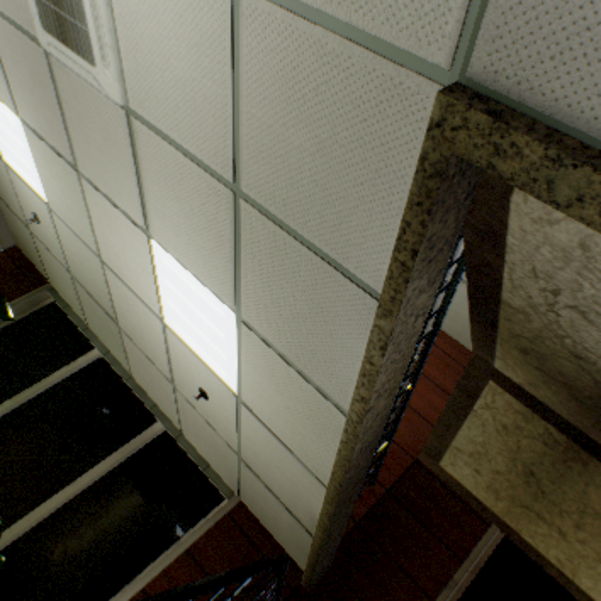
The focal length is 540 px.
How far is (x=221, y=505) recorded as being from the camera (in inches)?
231

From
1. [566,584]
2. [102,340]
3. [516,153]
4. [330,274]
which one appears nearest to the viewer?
[516,153]

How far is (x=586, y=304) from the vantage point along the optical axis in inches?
85.7

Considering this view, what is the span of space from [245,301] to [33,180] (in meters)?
3.45

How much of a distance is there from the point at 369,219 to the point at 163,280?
243 centimetres

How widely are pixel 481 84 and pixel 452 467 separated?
502 cm

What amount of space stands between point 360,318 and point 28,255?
260 inches

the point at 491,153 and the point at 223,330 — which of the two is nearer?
the point at 491,153

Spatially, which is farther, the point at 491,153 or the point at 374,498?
the point at 374,498

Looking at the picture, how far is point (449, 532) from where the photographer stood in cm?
570

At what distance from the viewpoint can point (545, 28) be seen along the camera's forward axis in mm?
1317

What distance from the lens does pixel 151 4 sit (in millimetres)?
2470

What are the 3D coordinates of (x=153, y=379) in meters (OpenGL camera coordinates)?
(-1.58, -0.84, -5.90)

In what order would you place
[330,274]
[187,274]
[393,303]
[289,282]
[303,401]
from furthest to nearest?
1. [187,274]
2. [303,401]
3. [289,282]
4. [330,274]
5. [393,303]

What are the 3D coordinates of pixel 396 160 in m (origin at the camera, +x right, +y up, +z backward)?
(0.34, 0.49, -1.88)

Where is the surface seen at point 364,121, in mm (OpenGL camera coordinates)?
(226, 636, -1898)

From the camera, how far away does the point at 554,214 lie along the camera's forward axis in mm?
1790

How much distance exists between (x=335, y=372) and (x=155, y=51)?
6.17 ft

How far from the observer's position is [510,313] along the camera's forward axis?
2984 mm

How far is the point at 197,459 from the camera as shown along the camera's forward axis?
6005 millimetres

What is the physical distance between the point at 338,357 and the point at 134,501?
4005 mm

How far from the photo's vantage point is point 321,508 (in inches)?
153

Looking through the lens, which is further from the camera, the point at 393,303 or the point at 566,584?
the point at 566,584
